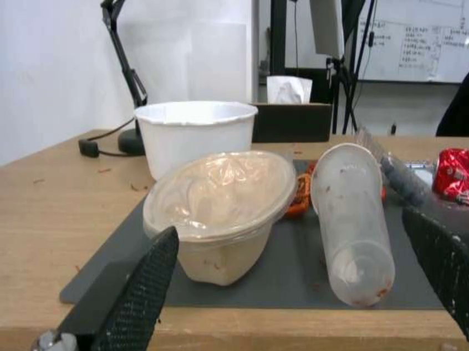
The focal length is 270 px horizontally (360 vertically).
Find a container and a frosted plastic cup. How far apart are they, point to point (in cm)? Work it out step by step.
Container: pixel (183, 132), depth ≈ 40.8 cm
Frosted plastic cup: pixel (346, 187), depth ≈ 27.8 cm
Gap across the image ≈ 21.8 cm
Depth gap = 40.8 - 27.8 = 13.0 cm
Total distance = sqrt(gap across the image^2 + depth gap^2) = sqrt(21.8^2 + 13.0^2) = 25.4 cm
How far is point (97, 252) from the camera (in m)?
0.315
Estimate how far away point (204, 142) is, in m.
0.420
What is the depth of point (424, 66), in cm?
242.6
